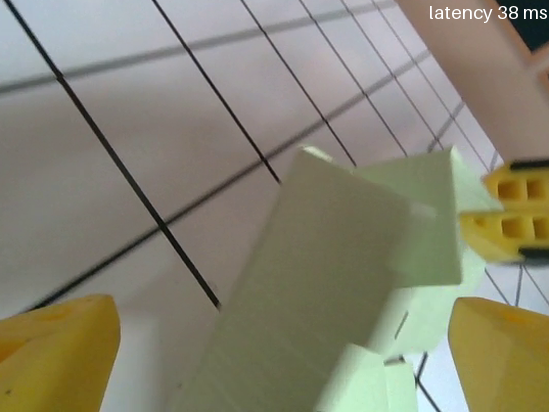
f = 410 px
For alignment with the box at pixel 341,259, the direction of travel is right.
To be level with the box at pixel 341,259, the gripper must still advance 14 mm.
